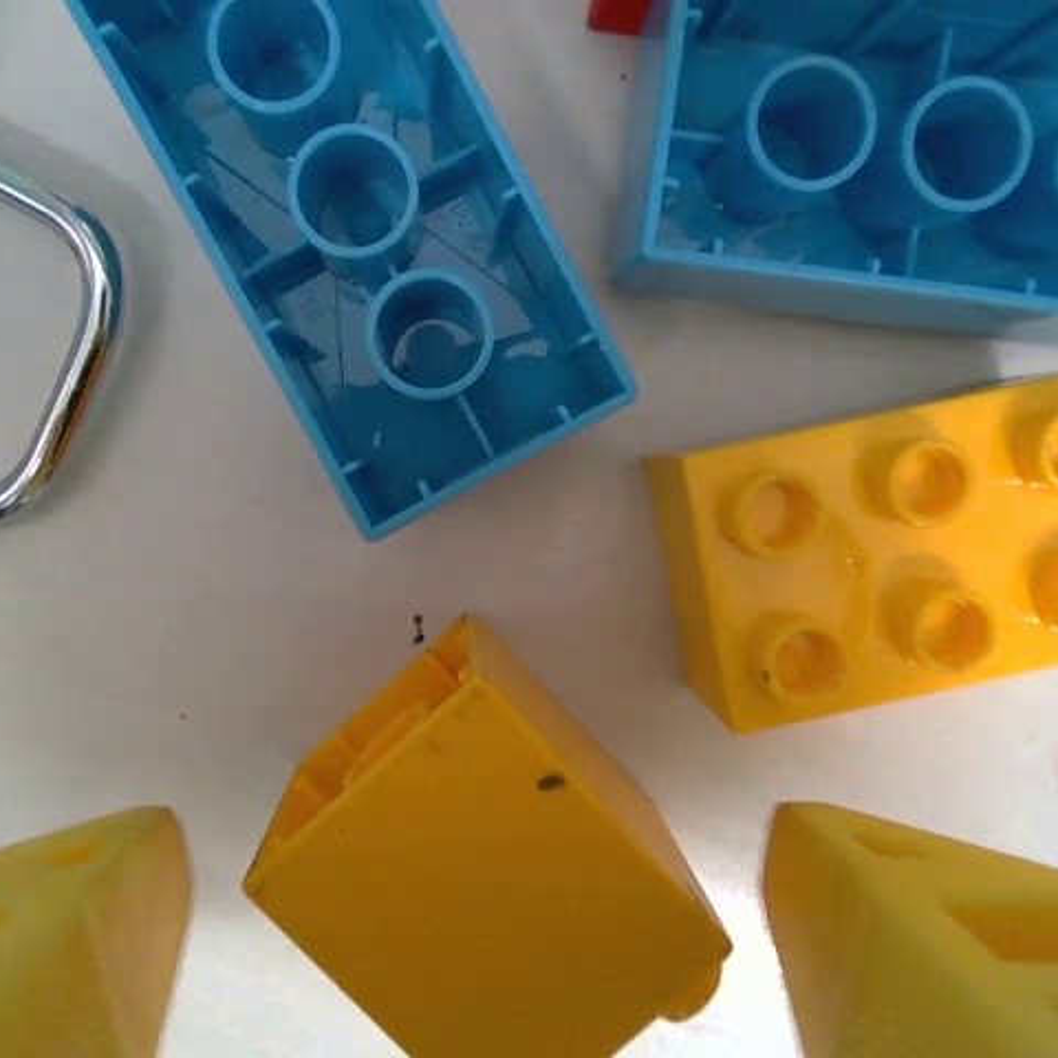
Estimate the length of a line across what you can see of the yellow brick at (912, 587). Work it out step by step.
Real size ≈ 3.1 cm
Endpoints: (877, 416), (933, 690)
Size in pixels = √((933 - 877)² + (690 - 416)²) = 280 px
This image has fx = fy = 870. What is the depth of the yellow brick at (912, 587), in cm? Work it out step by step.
Distance from the camera = focal length × real size / size in pixels = 870 × 3.1 / 280 = 9.6 cm
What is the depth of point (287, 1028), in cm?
12.0
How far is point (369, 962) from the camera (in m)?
0.09
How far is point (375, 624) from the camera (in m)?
0.11
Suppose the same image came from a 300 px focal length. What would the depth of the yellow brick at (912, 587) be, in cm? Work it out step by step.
Distance from the camera = focal length × real size / size in pixels = 300 × 3.1 / 280 = 3.3 cm
